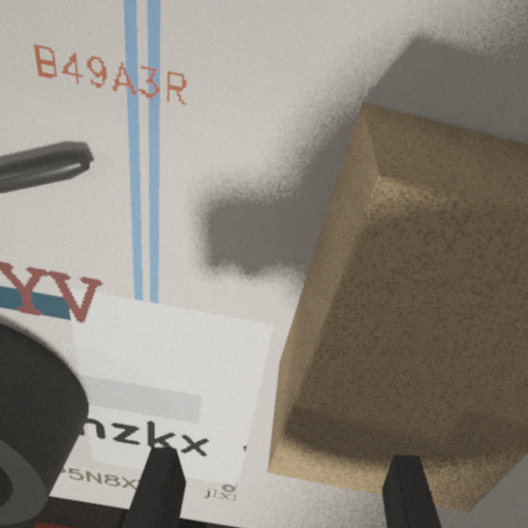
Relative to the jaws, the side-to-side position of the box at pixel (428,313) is 3.6 cm to the right.
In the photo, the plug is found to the left of the gripper.
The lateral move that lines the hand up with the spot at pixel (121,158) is 5.9 cm to the left.
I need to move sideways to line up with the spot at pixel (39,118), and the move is 8.5 cm to the left.
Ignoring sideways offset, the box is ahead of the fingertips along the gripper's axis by 2.3 cm.
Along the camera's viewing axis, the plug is 15.1 cm out.
